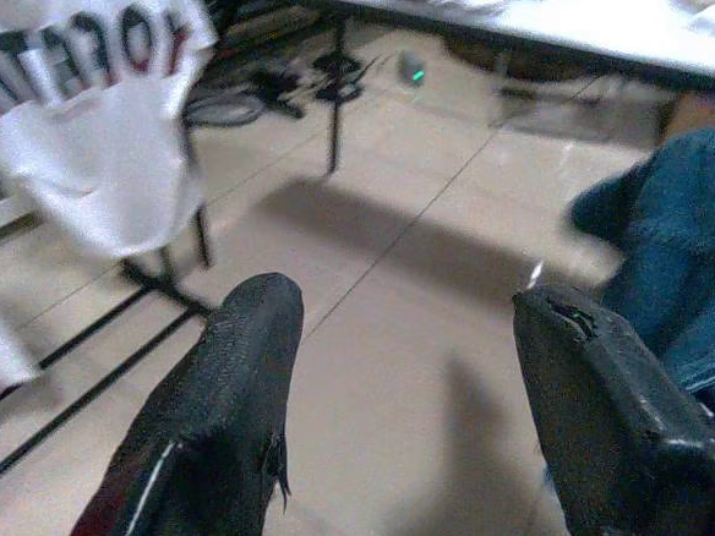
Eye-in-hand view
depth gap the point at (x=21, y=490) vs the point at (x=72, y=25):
0.131 m
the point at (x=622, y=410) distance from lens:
0.061 m
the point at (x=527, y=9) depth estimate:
0.594 m
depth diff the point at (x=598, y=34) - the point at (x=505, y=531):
-0.270 m
